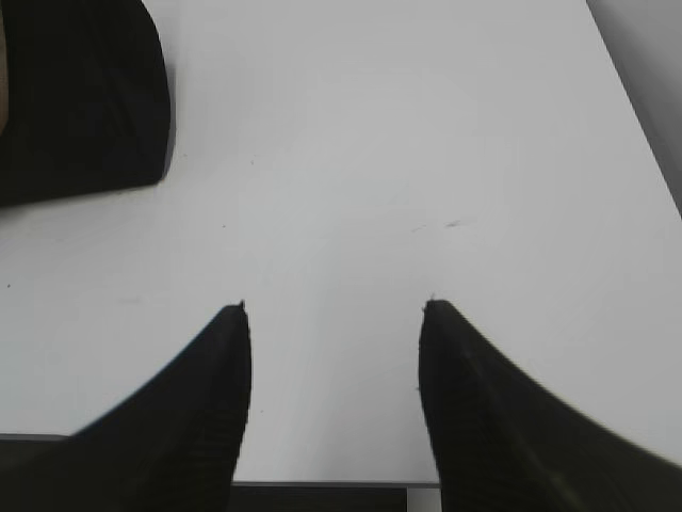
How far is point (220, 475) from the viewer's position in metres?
0.093

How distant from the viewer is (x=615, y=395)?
13.17 inches

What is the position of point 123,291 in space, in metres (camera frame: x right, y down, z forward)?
(-0.156, 0.039, 0.372)

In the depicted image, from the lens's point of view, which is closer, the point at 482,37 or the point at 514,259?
the point at 514,259

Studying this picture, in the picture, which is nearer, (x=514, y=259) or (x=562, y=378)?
(x=562, y=378)

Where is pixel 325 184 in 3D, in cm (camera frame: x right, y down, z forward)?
(-1.4, -4.3, 42.5)

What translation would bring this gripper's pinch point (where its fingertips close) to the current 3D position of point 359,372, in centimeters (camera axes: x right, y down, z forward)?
(1.2, 6.3, 22.0)

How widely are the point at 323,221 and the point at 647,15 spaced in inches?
15.60

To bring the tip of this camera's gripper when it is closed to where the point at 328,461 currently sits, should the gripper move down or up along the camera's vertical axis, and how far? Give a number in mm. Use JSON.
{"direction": "down", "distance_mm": 108}

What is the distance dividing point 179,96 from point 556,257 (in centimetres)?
35.1

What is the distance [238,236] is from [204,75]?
0.187 meters

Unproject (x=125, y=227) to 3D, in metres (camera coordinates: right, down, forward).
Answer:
(-0.167, -0.007, 0.402)

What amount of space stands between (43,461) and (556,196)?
16.34 inches

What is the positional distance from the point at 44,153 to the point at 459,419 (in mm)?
378

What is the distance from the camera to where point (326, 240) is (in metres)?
0.396

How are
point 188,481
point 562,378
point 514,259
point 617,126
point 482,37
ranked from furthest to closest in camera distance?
point 482,37 → point 617,126 → point 514,259 → point 562,378 → point 188,481

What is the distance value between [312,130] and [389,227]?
0.120 metres

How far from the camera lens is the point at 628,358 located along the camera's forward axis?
0.347 meters

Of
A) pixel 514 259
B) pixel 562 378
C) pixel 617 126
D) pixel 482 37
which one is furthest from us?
pixel 482 37

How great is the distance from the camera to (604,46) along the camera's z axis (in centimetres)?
52.0

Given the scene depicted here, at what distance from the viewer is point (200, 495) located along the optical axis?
79 millimetres

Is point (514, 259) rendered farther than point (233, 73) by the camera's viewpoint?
No

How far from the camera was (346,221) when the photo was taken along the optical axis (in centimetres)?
40.5

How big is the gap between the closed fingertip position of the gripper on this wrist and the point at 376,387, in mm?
227

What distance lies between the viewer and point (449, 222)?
1.329ft

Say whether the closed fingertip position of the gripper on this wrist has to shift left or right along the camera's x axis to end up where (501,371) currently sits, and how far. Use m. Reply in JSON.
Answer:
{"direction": "right", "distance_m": 0.028}

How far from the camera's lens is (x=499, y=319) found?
361mm
